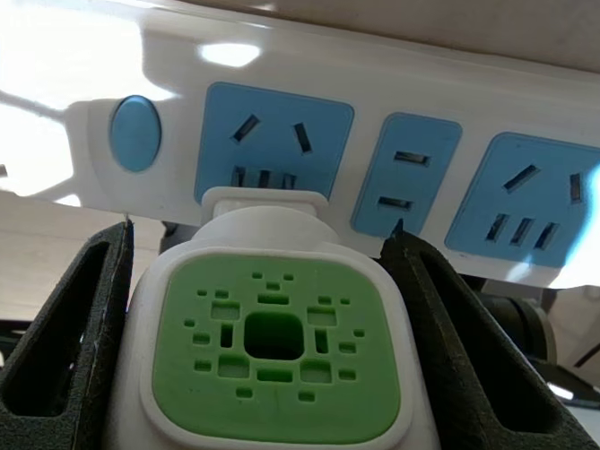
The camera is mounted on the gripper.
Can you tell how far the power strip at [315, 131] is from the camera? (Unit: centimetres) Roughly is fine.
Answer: 15 centimetres
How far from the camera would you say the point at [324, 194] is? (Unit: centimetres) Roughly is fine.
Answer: 16 centimetres
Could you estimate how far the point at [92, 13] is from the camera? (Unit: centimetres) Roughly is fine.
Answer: 14 centimetres
